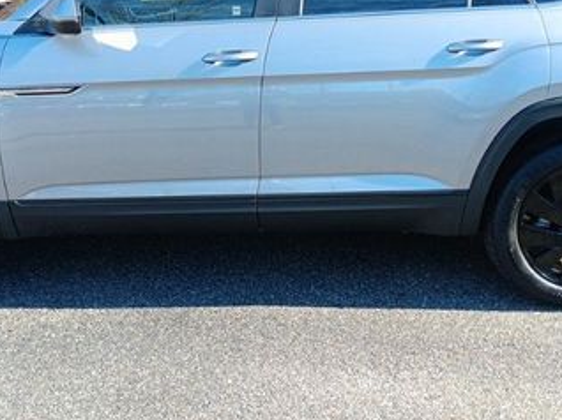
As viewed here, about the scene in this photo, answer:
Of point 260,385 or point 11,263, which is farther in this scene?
point 11,263

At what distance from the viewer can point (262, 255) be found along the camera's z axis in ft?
15.5

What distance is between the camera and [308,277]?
14.5 ft

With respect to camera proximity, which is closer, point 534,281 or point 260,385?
point 260,385

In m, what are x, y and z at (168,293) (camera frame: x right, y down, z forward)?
(-0.54, 0.40, 4.23)

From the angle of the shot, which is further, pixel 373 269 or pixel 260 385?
pixel 373 269

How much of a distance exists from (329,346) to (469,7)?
5.28ft

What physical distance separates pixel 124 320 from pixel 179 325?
0.85 feet

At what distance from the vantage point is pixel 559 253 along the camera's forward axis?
4.09 metres

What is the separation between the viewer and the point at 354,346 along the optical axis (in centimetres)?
374

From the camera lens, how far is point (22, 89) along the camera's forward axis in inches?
147

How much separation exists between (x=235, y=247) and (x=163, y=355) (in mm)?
1257

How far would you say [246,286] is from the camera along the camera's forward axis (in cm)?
432

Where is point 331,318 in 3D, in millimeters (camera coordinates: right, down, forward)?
(225, 488, 3993)

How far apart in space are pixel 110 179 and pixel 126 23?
70 cm

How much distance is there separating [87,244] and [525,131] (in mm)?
2436

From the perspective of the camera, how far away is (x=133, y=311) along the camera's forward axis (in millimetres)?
4042

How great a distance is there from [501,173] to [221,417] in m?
1.76

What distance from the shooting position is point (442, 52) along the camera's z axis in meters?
3.78

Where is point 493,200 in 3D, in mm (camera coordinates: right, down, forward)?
(987, -48, 4099)

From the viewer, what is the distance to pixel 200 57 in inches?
147
